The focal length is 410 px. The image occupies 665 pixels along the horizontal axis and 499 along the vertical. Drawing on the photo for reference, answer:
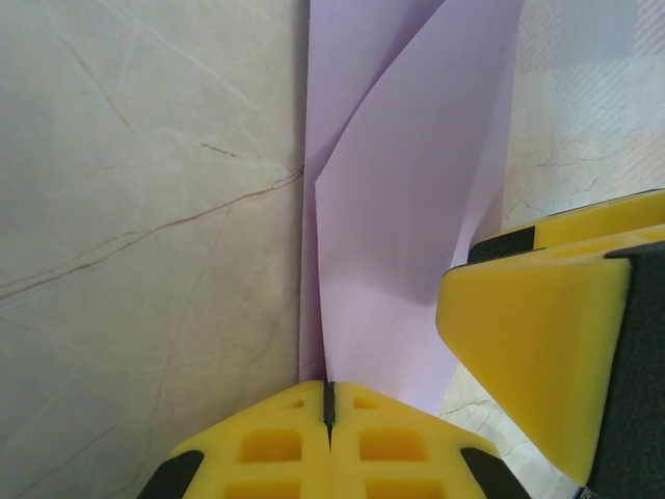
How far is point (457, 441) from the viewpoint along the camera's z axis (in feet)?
0.21

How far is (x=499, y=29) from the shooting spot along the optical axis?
5.05 inches

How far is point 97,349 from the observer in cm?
6.2

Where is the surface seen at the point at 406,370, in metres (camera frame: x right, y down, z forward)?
(0.024, 0.036, 0.122)

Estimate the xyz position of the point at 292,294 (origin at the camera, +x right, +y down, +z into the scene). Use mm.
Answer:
(-7, 9, 88)

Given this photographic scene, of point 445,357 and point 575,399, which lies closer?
point 575,399

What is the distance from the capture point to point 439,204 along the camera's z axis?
0.397ft

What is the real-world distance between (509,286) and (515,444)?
17.1 centimetres

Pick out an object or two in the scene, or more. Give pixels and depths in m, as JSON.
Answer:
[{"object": "folded paper", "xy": [405, 208], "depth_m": 0.109}]

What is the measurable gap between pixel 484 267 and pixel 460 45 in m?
0.07

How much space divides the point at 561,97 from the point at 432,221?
0.10 m

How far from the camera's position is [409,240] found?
11.3cm

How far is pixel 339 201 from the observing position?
92mm

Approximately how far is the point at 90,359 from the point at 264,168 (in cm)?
4.3

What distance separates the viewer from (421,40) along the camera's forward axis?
0.10 metres

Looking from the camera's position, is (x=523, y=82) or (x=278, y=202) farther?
(x=523, y=82)

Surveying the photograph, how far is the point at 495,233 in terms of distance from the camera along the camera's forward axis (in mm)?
149
